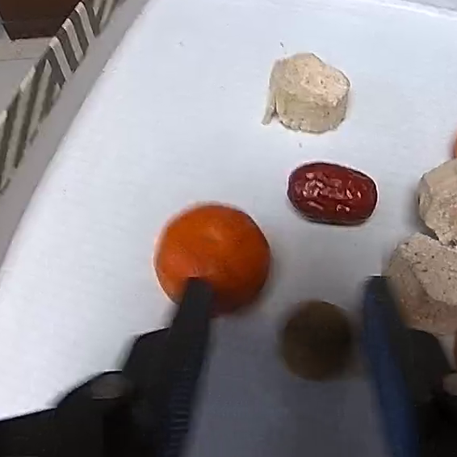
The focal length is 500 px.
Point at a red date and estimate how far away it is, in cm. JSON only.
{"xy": [333, 193], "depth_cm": 15.4}
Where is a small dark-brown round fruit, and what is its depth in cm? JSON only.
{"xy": [316, 337], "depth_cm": 14.0}
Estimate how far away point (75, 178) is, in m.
0.171
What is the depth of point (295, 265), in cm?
15.5
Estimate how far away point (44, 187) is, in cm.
16.8
